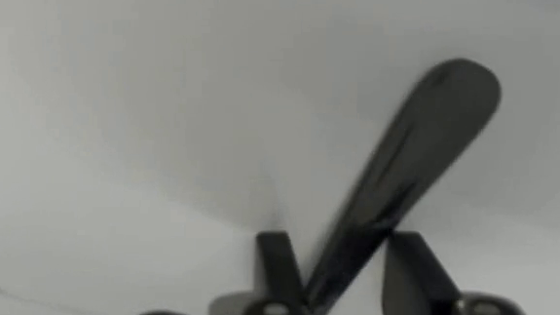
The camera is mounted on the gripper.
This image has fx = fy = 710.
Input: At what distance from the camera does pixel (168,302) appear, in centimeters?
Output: 18 cm
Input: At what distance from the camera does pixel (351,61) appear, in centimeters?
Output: 17 cm
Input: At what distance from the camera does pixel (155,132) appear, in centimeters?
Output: 17 cm
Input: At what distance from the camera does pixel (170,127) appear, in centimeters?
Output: 17 cm
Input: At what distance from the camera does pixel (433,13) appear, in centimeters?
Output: 17 cm
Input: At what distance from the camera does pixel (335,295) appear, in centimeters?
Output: 18 cm
